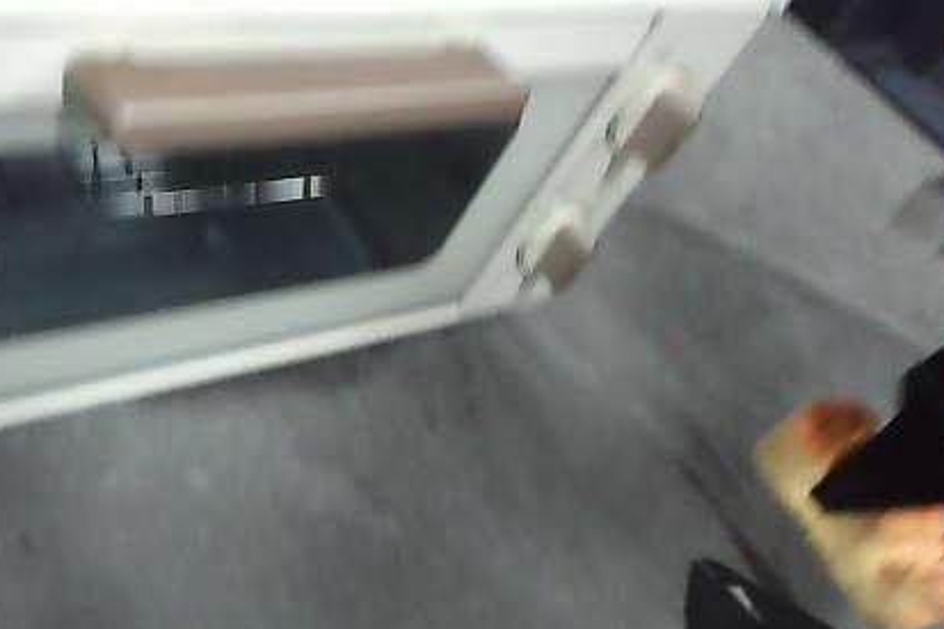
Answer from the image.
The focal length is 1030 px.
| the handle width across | 23mm |
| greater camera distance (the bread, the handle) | the bread |
